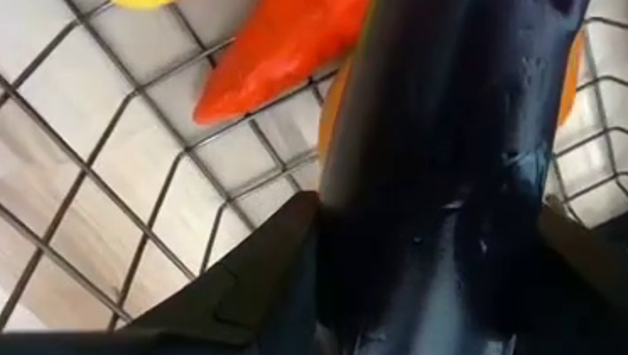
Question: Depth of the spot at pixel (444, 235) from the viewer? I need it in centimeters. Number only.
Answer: 8.0

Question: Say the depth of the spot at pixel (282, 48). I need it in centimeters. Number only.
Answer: 16.6

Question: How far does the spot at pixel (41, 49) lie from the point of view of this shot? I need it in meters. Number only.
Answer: 0.179

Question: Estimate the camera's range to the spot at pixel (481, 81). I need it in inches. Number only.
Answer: 3.0

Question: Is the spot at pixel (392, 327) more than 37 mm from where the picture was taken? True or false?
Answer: True.

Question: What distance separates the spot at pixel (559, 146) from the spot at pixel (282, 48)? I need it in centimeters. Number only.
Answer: 14.2

